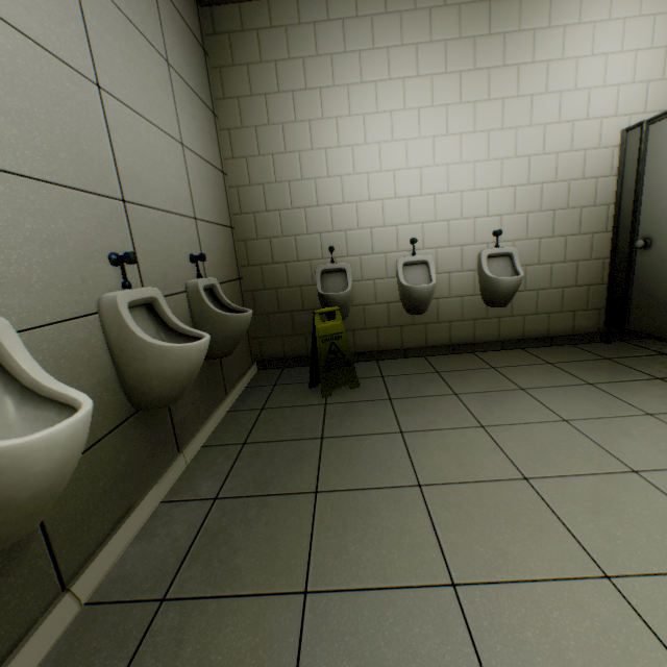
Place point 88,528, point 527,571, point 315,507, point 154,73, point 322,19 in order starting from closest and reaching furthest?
point 527,571 → point 88,528 → point 315,507 → point 154,73 → point 322,19

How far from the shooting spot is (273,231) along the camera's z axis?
3.29 m

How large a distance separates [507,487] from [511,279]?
2.04 m

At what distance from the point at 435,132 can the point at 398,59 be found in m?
0.68

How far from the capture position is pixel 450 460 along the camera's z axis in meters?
1.77

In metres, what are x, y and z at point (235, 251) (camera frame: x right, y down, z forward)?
(-0.95, -0.79, 3.23)

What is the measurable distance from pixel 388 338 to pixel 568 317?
1841 millimetres

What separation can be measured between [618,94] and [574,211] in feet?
3.29

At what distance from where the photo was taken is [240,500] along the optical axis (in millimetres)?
1618

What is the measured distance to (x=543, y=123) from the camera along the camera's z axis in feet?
9.91

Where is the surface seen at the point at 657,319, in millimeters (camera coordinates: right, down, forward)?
(2718, -118, 2801)

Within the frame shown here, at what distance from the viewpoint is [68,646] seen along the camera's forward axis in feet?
3.42

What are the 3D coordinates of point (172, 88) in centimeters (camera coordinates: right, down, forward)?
(-107, -163, 222)

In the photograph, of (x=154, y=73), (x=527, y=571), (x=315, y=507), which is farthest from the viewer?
(x=154, y=73)

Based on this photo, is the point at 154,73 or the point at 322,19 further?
the point at 322,19

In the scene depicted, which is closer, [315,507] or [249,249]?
[315,507]

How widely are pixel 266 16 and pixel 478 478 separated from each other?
153 inches

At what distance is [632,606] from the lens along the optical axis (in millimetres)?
1006

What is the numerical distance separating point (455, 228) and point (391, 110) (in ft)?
4.01

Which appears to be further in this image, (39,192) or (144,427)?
(144,427)

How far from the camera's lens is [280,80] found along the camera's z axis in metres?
2.99

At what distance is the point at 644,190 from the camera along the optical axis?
281 centimetres

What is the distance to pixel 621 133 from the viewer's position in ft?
9.77
